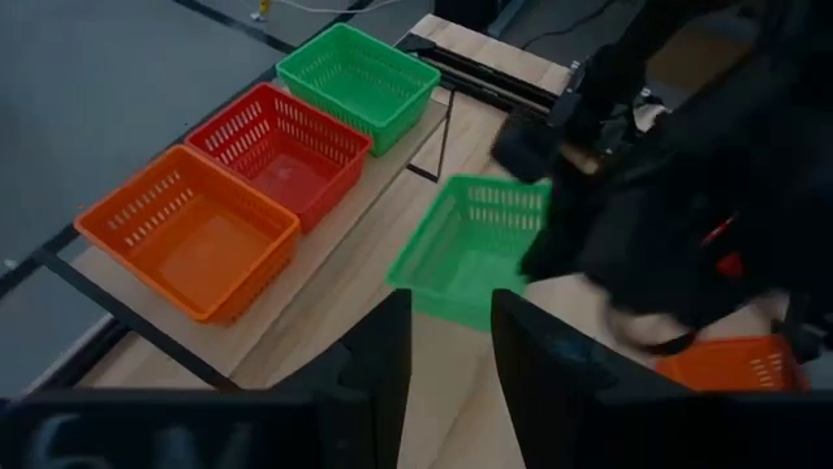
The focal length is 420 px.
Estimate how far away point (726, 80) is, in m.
0.20
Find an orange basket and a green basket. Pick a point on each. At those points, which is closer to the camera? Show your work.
Orange basket: pixel (195, 232), depth ~ 40.6 cm
Green basket: pixel (348, 73), depth ~ 54.0 cm
Compare the depths: 40.6 < 54.0
Answer: orange basket
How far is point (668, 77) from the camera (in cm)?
214.8
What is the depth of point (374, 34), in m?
2.28
